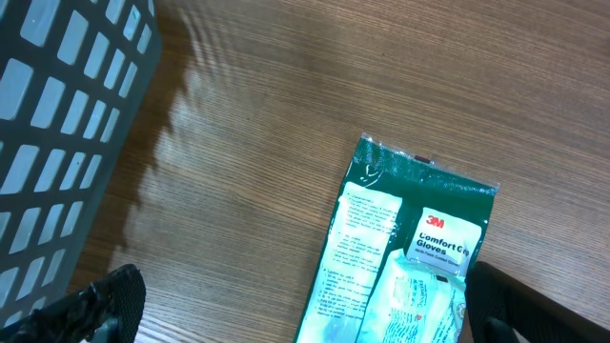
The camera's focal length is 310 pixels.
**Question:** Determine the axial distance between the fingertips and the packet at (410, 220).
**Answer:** 0.154 meters.

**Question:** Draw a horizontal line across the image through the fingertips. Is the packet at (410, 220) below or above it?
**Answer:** Above.

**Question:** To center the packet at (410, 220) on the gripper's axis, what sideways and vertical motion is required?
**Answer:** 0.092 meters right; 0.085 meters down.

